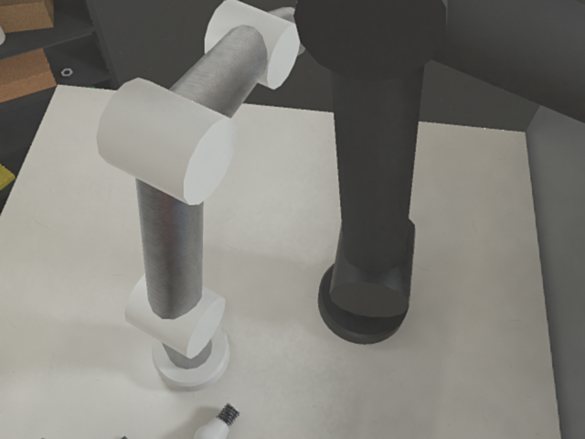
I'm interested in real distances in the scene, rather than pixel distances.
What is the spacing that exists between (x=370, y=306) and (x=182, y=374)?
281 mm

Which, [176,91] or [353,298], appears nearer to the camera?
[176,91]

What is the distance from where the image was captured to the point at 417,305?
36.78 inches

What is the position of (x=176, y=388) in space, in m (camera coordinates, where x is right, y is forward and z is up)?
(-0.165, 0.845, -0.240)

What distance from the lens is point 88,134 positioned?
1.097m

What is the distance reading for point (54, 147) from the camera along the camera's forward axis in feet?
3.542

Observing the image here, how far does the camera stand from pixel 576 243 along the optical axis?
866 millimetres

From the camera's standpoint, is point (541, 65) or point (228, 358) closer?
point (541, 65)

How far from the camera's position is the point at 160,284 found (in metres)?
0.645

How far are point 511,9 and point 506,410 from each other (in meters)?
0.621

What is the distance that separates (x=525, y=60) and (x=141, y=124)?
307 millimetres

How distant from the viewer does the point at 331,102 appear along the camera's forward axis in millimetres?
1964

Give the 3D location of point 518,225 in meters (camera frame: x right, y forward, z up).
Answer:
(0.387, 1.015, -0.010)

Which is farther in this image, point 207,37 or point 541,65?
point 207,37

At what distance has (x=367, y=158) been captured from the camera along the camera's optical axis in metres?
0.563

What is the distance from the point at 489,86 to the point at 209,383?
157.1 cm

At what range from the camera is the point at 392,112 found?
51.0 centimetres
